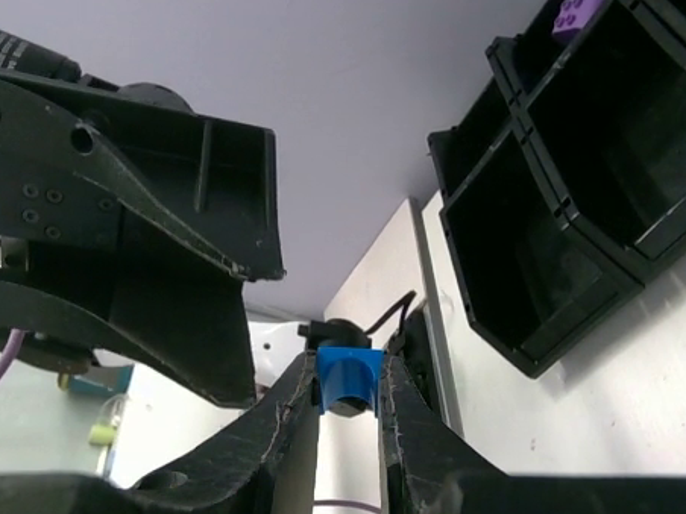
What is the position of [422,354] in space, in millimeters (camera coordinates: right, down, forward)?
(90, 110, 664)

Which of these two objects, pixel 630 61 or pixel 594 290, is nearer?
pixel 594 290

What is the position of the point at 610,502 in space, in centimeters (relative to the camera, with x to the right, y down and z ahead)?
(1.5, 1.3, 3.1)

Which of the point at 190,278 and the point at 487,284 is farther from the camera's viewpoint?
the point at 487,284

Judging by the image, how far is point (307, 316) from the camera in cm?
102.6

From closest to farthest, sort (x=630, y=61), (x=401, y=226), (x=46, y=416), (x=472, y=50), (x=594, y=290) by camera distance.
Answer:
(x=594, y=290) → (x=630, y=61) → (x=472, y=50) → (x=401, y=226) → (x=46, y=416)

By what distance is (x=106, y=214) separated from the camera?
0.230 metres

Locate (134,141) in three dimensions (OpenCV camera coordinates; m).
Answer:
(-0.072, -0.040, 0.212)

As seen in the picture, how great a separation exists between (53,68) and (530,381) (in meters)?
0.416

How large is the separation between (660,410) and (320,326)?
0.328 m

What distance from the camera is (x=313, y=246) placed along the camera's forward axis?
0.915m

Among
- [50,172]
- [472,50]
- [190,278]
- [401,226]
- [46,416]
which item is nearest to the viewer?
[50,172]

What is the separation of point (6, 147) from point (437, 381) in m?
0.499

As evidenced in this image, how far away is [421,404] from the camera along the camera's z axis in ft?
0.340

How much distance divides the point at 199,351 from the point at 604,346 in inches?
13.46

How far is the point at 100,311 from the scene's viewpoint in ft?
0.710

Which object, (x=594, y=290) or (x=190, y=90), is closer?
(x=594, y=290)

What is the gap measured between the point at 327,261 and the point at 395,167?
20.1cm

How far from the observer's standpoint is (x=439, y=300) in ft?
2.276

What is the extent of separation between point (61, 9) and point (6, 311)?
555 millimetres

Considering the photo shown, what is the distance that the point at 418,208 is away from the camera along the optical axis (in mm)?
830

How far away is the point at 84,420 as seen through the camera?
2644mm

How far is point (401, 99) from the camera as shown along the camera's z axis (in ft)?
2.450
